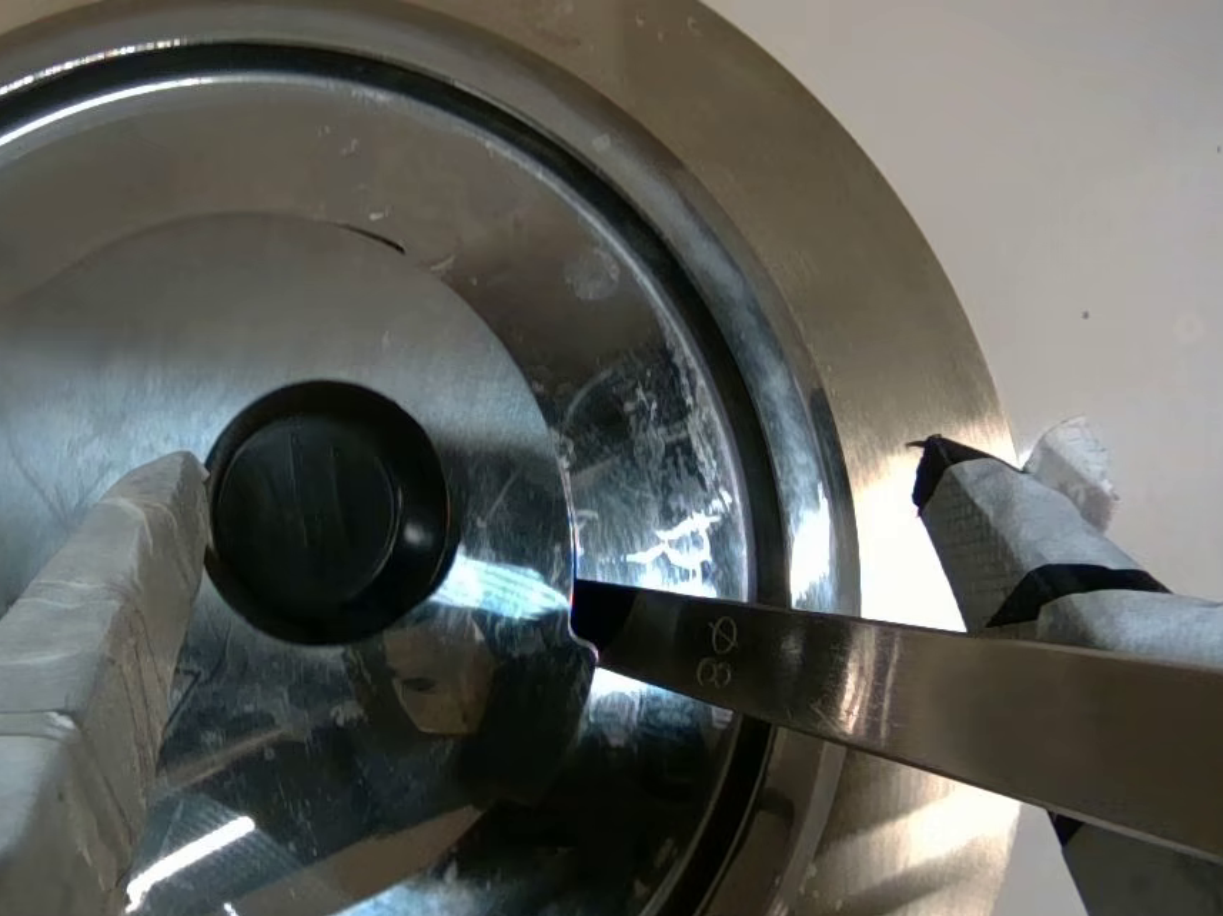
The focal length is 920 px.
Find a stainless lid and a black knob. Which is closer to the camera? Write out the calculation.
Stainless lid: pixel (74, 330), depth ≈ 18.8 cm
Black knob: pixel (328, 505), depth ≈ 15.1 cm
Comparison: 15.1 < 18.8
Closer to the camera: black knob
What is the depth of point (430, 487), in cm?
15.7
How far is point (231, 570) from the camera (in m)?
0.151
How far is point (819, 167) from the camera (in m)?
0.172
